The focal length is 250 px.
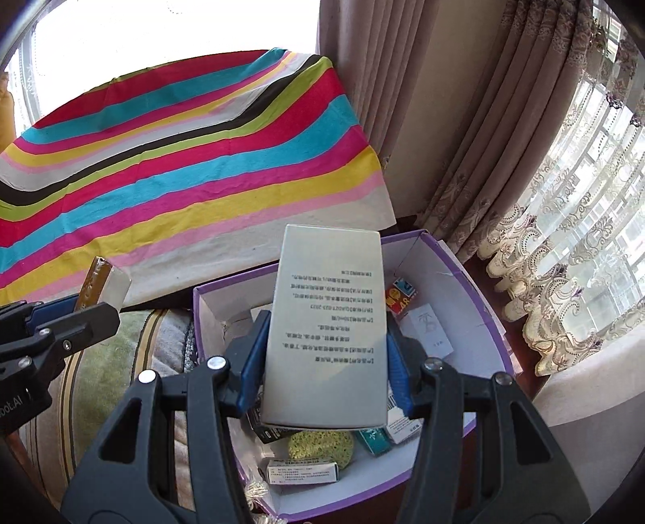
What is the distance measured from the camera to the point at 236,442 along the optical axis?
0.16 meters

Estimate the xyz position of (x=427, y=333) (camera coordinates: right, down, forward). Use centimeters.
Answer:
(13.8, 11.4, 30.8)

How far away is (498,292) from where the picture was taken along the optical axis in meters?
0.92

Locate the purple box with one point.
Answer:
(476, 282)

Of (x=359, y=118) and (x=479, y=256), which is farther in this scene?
(x=479, y=256)

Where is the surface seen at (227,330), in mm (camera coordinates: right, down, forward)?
(-129, 104, 293)

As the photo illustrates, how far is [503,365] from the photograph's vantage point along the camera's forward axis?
221 mm

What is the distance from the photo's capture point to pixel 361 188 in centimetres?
35.0

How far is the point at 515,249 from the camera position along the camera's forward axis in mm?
786

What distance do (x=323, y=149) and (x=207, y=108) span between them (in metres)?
0.35

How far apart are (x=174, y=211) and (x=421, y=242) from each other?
1.104ft

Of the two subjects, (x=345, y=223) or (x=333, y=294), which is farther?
(x=345, y=223)

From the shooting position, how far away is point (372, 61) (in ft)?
1.27

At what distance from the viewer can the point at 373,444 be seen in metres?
0.22

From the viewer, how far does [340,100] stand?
0.36 metres

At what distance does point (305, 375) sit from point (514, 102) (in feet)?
2.83

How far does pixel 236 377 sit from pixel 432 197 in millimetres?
1169

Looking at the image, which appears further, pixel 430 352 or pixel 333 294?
pixel 430 352
